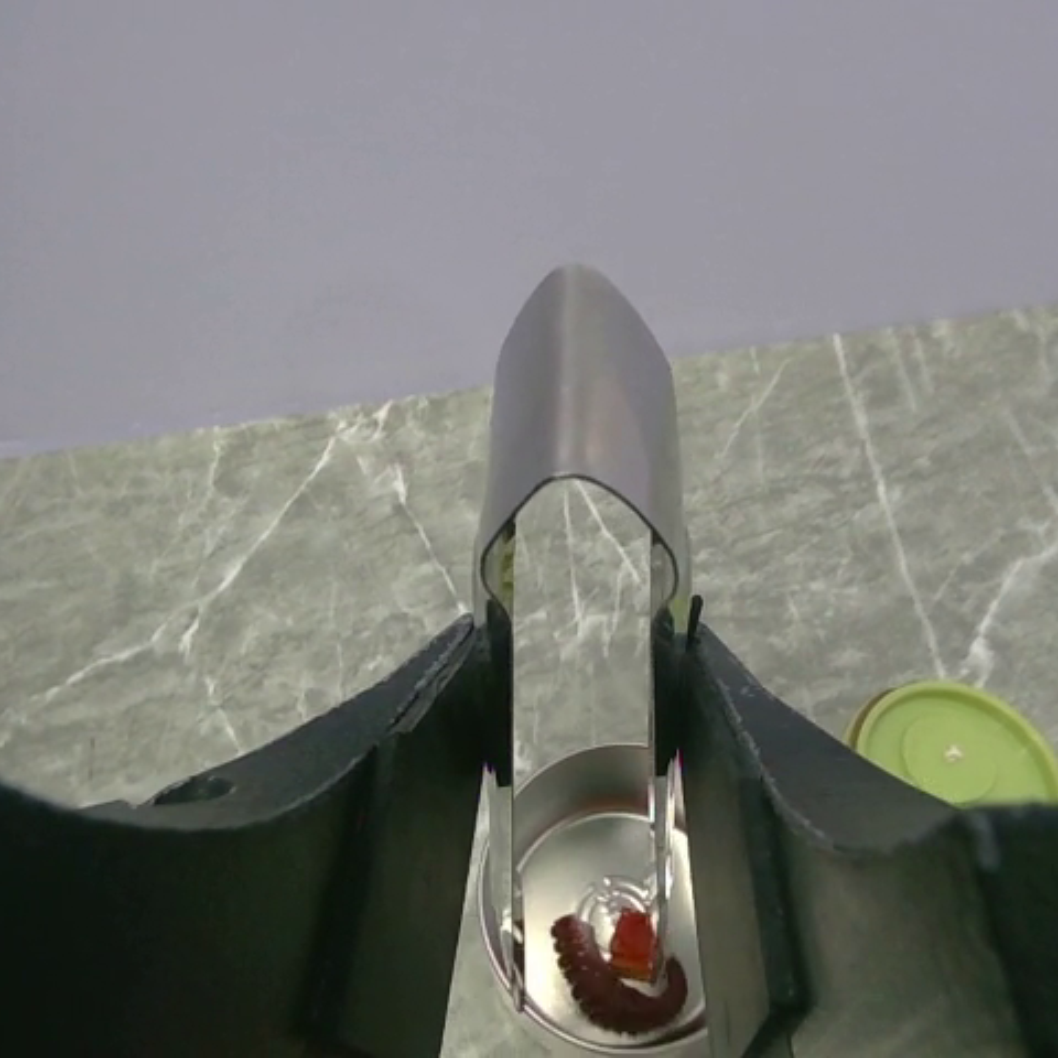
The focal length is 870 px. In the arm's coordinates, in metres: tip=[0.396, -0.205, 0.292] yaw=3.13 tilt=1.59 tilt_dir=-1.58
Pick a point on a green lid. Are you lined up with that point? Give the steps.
Green lid: pixel (942, 737)
Going straight down, the gripper lands at: (540, 1004)
Error right in the image ≈ 0.194 m
Error up in the image ≈ 0.123 m
Image right, in the arm's axes = (cos(yaw), sin(yaw)) = (cos(3.13), sin(3.13)) = (-1.000, 0.012)
Image up, in the arm's axes = (-sin(yaw), cos(yaw)) = (-0.012, -1.000)
Move = error right × image right + error up × image up = 0.194 × (-1.000, 0.012) + 0.123 × (-0.012, -1.000) = (-0.195, -0.121) m
Goal = tip + move = (0.396, -0.205) + (-0.195, -0.121) = (0.201, -0.326) m
Length of the move = √((-0.195)² + (-0.121)²) = 0.229 m
Lined up (within 0.02 m)? 0.229 ≥ 0.02, so no
